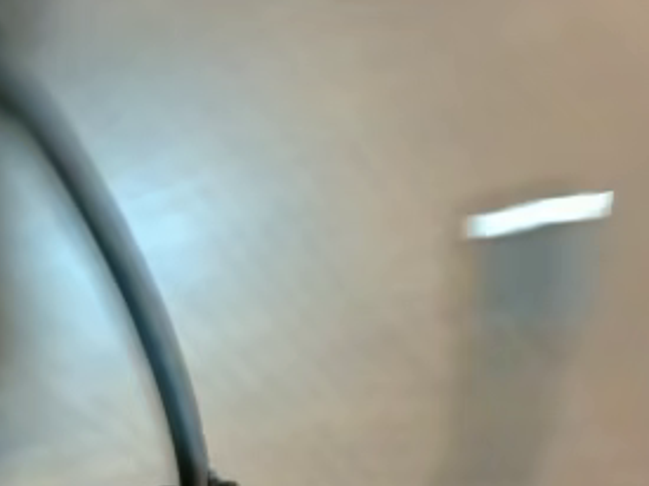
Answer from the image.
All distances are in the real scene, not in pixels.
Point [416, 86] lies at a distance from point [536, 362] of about 8.8cm.
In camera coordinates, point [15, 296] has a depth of 12.9cm.
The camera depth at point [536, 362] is 21.7cm.
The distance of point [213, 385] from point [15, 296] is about 4.7cm.
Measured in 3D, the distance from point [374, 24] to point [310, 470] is 10.0cm.
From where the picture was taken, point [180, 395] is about 15.3cm away.
